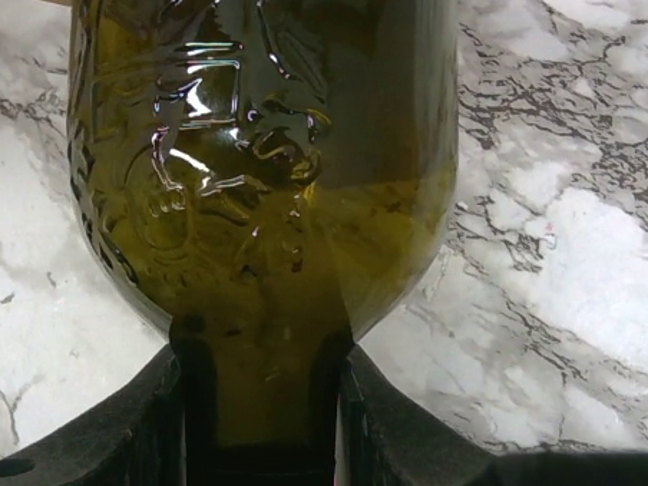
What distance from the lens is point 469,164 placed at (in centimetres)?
20.5

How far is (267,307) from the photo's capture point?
0.105m

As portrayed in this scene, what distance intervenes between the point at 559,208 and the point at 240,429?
133 millimetres

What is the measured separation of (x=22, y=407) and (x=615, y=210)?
0.703 feet

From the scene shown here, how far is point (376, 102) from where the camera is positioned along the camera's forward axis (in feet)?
0.335

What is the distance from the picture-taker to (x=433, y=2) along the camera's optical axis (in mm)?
109

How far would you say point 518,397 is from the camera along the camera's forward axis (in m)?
0.194

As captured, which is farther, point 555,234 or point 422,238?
point 555,234

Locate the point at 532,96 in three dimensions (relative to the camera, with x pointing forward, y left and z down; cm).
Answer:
(20.4, -6.6, -4.7)

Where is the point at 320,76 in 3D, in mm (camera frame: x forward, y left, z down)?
(99, 1, -26)

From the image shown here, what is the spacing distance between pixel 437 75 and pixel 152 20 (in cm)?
4.9

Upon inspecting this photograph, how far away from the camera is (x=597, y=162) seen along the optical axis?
0.199 metres

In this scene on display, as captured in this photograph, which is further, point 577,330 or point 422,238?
point 577,330

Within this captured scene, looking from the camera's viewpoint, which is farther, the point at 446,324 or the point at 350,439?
the point at 446,324

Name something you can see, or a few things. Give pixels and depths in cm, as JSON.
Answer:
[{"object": "wine bottle", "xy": [261, 136], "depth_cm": 9.8}]

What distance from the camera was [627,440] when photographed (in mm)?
188

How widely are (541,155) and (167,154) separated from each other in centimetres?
14.0

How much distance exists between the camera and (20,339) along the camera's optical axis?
0.224 m
